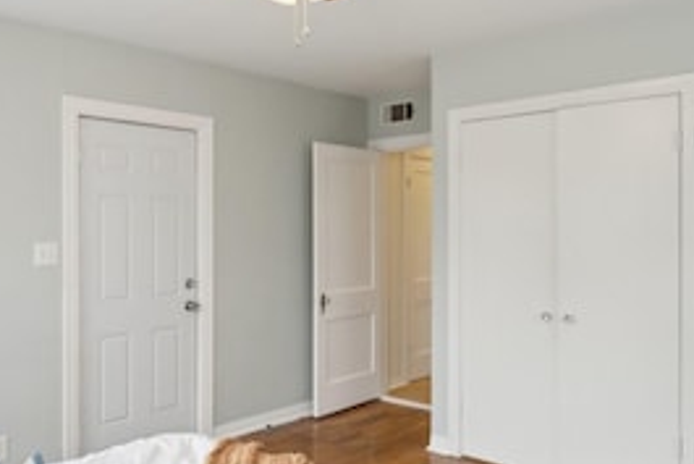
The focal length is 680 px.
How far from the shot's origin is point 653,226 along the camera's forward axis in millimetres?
3206

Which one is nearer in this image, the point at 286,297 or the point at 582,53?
the point at 582,53

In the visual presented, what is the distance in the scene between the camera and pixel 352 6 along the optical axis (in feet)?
10.4

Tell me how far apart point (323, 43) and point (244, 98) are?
2.67 ft

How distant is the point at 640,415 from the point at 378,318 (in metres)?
2.27

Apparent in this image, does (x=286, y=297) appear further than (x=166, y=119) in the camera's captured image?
Yes

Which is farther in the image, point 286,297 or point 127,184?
point 286,297

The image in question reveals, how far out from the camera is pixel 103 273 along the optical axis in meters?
3.67

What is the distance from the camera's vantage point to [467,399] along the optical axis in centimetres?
388

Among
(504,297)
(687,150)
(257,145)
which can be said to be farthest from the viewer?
(257,145)

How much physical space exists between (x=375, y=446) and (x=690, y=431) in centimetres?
175

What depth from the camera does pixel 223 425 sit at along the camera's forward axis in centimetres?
422

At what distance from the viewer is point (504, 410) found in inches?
147

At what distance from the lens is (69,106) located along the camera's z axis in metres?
3.49

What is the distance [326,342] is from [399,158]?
5.57ft

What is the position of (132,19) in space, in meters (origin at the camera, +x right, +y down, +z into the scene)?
(-1.07, -1.05, 3.32)

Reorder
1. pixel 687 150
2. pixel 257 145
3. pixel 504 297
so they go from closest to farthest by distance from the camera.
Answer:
pixel 687 150 → pixel 504 297 → pixel 257 145

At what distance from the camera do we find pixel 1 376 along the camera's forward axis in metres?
3.24

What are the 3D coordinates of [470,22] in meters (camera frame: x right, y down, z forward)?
(0.62, -1.06, 3.42)

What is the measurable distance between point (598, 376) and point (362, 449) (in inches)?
57.2

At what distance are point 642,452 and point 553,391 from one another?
0.49m

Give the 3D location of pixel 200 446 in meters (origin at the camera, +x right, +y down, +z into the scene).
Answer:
(-0.51, 0.74, 2.34)

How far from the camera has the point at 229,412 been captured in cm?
425
